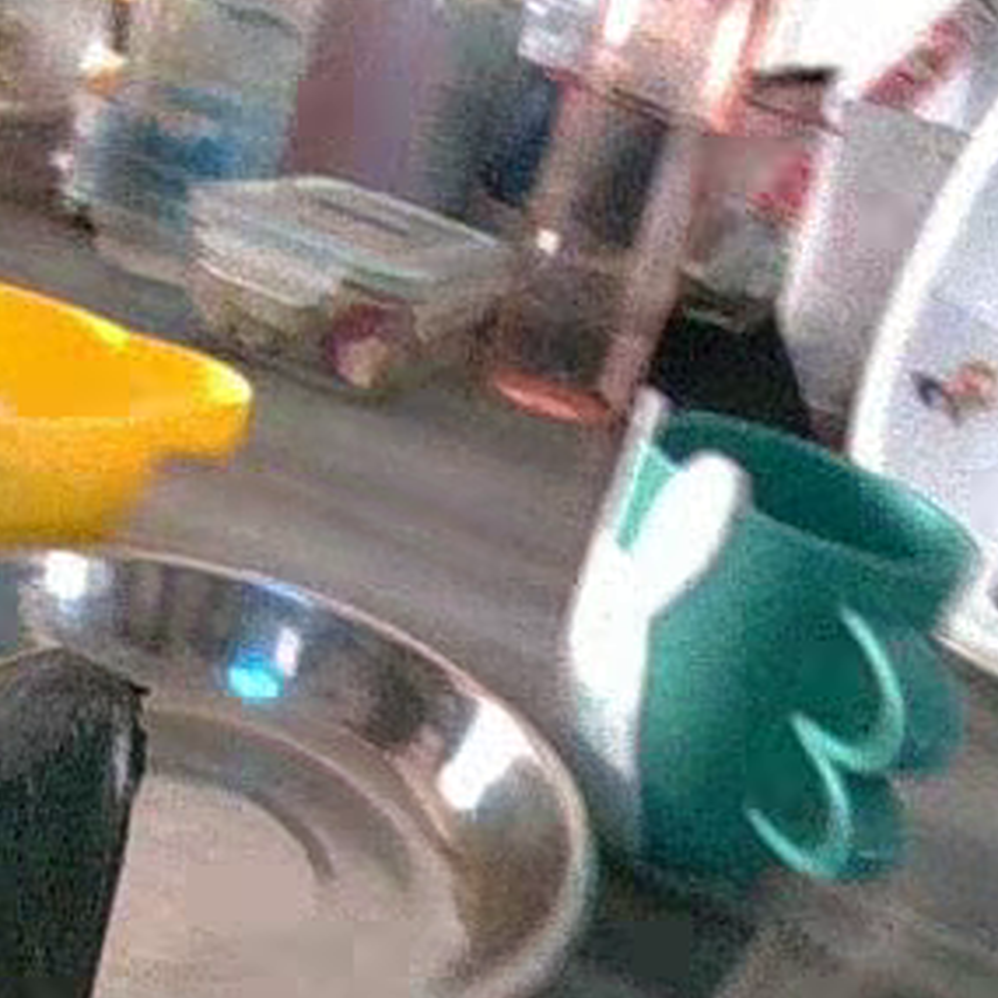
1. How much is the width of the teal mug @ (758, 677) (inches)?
About 3.6 in.
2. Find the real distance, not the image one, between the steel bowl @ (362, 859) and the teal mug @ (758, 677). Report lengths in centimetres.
About 8.9 cm.
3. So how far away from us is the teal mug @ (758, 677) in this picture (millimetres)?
About 291 mm.
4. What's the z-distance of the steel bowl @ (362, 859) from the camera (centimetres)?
About 28.9 cm.
